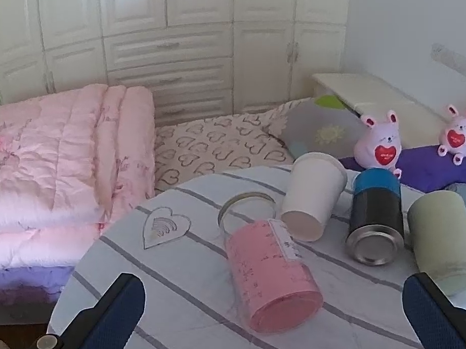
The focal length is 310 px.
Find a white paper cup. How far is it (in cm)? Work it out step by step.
Location: (319, 178)
Opposite edges: (300, 240), (325, 154)
Size in pixels = √((325 − 300)² + (240 − 154)²) = 90 px
Physical size ≈ 11.0 cm
Distance from the camera = focal length × physical size / size in pixels = 310 × 11.0 / 90 = 37.9 cm
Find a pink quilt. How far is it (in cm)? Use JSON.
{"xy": [35, 182], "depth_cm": 66.4}
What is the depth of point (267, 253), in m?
0.262
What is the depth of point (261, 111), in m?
2.086
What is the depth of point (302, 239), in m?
0.355
